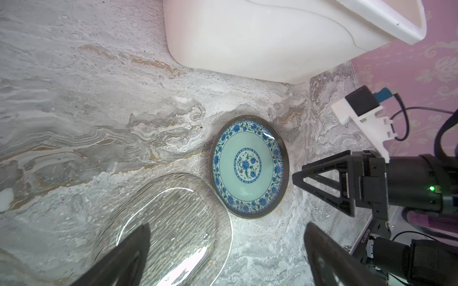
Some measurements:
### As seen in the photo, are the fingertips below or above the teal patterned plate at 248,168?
In the photo, the fingertips are below the teal patterned plate at 248,168.

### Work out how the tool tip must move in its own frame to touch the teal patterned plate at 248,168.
It's 1.4 in right, 2.9 in down and 6.3 in forward.

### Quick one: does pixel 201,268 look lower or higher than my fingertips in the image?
In the image, pixel 201,268 appears lower than the fingertips.

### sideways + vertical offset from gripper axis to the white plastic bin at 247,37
The alignment correction needed for the white plastic bin at 247,37 in the tool frame is 0.9 in right and 4.1 in up.

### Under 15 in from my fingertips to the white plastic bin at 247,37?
Yes

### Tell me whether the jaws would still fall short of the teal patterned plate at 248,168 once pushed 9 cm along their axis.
Yes

